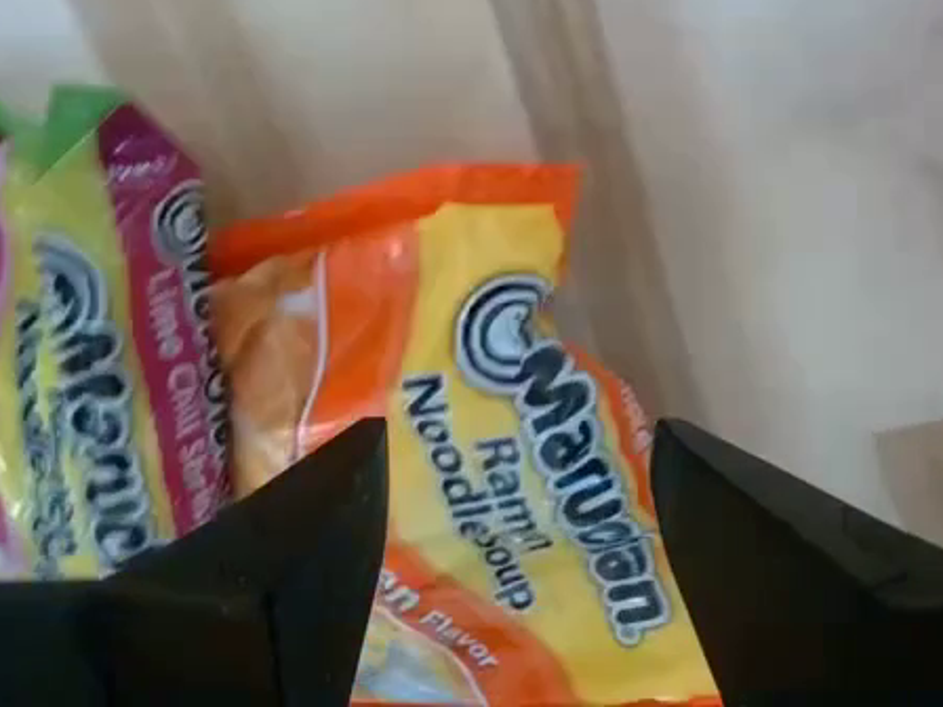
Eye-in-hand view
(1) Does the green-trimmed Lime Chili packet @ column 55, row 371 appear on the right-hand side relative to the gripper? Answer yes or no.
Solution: no
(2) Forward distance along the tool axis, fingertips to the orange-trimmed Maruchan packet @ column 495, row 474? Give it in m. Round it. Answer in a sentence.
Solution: The forward distance from the fingertips along the gripper's axis to the orange-trimmed Maruchan packet @ column 495, row 474 is 0.02 meters.
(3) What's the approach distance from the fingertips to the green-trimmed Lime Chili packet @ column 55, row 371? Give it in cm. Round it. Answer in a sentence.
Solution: Along where the gripper points, the separation between its tips and the green-trimmed Lime Chili packet @ column 55, row 371 is 2 centimeters.
